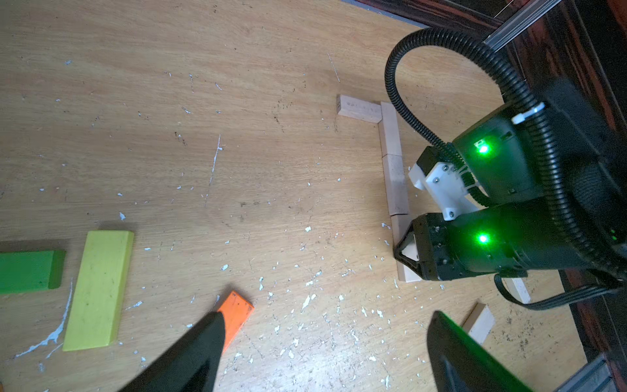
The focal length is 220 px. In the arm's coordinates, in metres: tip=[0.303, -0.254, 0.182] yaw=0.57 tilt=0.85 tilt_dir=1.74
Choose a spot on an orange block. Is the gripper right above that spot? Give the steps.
Orange block: pixel (235, 313)
Where the gripper would land: (258, 290)
Gap right in the image ≈ -0.024 m
Gap up in the image ≈ -0.018 m
Image right, in the arm's axes = (cos(yaw), sin(yaw)) = (cos(0.57), sin(0.57)) = (0.842, 0.540)
Image up, in the arm's axes = (-sin(yaw), cos(yaw)) = (-0.540, 0.842)
Move = gap right × image right + gap up × image up = -0.024 × (0.842, 0.540) + (-0.018) × (-0.540, 0.842) = (-0.010, -0.028) m
New position = tip + move = (0.303, -0.254) + (-0.010, -0.028) = (0.293, -0.282) m
Distance to move = √((-0.010)² + (-0.028)²) = 0.030 m
Lined up (within 0.02 m)? 0.030 ≥ 0.02, so no
